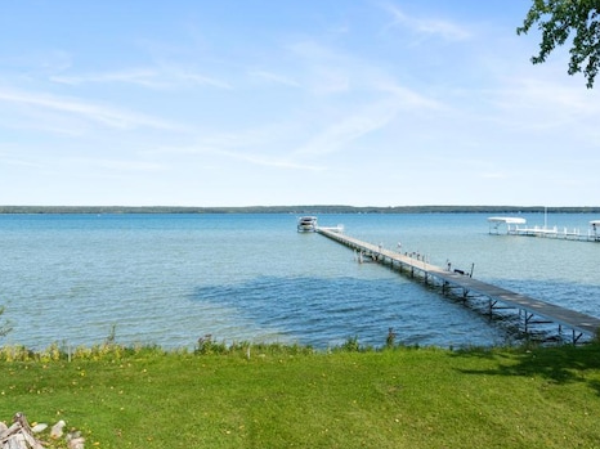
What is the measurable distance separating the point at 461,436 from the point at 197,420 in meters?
5.13

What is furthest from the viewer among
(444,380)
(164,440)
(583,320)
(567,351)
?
(583,320)

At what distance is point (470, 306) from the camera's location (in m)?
32.3

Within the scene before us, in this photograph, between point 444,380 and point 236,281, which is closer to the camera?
point 444,380

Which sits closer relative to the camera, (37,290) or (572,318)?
(572,318)

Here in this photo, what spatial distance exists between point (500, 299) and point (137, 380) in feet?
69.0

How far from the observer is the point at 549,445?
30.2 feet

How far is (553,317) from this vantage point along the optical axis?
74.9ft

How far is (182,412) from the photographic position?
1110cm

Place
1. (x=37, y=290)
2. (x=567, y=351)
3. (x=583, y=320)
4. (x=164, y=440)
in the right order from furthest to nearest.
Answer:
(x=37, y=290) → (x=583, y=320) → (x=567, y=351) → (x=164, y=440)

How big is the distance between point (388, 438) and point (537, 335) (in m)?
18.3

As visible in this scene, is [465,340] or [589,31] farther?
[465,340]

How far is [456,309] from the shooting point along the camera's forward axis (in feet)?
103

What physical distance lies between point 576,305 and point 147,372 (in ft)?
84.5

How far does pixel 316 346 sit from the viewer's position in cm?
2156

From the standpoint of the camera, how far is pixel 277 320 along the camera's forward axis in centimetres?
2660

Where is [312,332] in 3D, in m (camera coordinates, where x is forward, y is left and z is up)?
(24.07, -0.59, -4.92)

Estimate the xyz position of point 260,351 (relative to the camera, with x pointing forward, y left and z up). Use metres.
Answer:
(16.83, 1.22, -4.03)

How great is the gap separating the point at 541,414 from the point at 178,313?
70.7ft

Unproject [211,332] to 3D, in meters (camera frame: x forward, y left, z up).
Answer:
(24.29, 3.98, -4.91)

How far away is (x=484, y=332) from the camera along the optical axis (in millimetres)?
25446

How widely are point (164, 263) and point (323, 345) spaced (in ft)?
122

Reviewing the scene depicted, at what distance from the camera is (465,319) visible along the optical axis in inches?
1122
